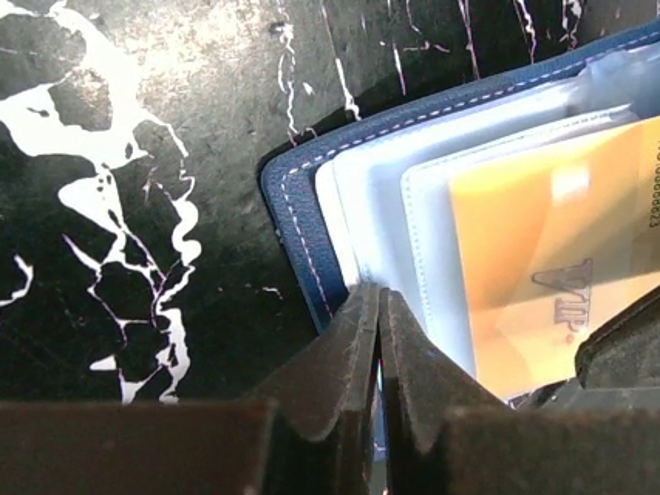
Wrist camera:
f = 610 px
Should the TCP slide left or right to align with the gold card? Reply in plain English.
Right, no doubt.
Quick one: depth of the gold card? Reply in plain English.
Roughly 13.8 cm.
